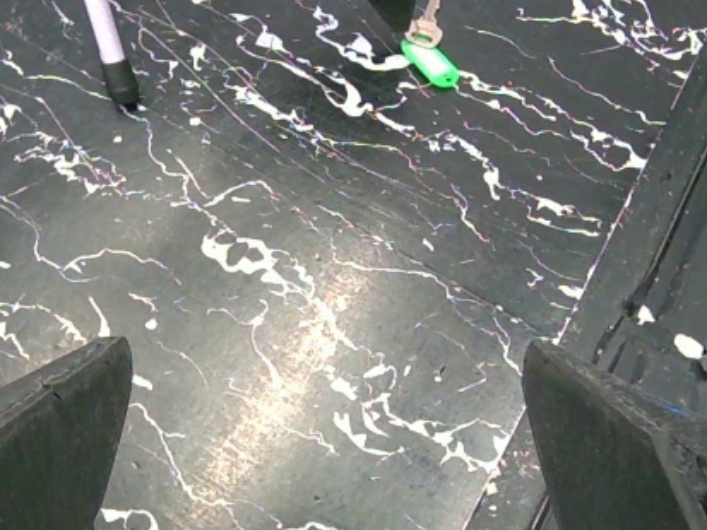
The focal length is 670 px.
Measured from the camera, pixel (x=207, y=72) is 17.3in away.
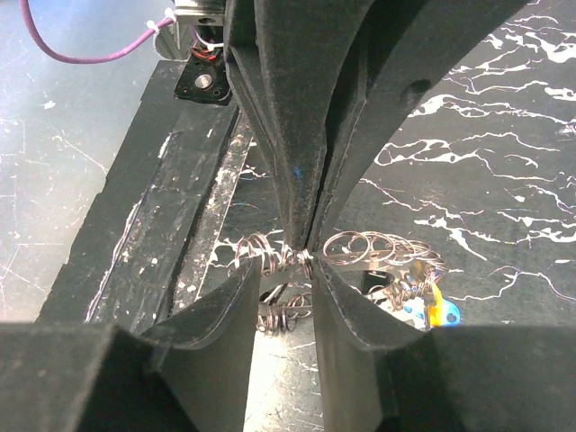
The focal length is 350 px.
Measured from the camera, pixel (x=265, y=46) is 2.8in away.
